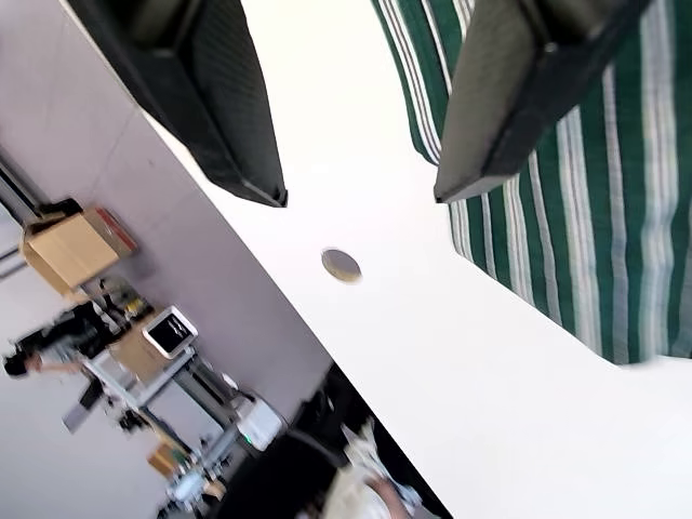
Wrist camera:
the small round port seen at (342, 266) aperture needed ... 51 millimetres
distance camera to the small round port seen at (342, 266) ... 356 millimetres
